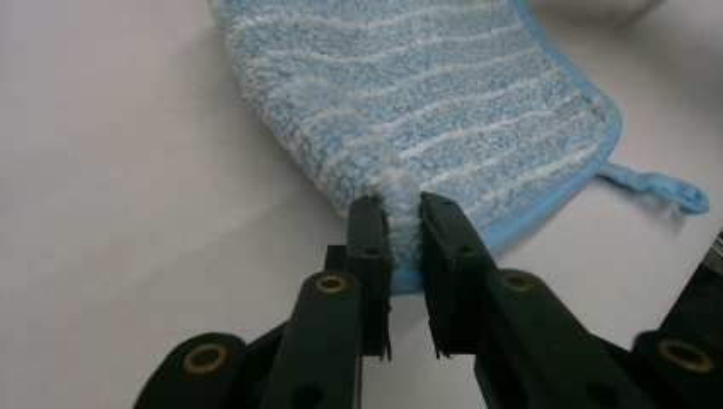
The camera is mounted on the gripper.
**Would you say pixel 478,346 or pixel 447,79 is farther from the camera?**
pixel 447,79

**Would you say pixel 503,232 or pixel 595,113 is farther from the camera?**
pixel 595,113

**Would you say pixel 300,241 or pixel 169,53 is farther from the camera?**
pixel 169,53

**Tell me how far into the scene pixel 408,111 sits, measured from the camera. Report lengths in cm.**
15.6

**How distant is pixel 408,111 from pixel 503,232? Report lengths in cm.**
6.3

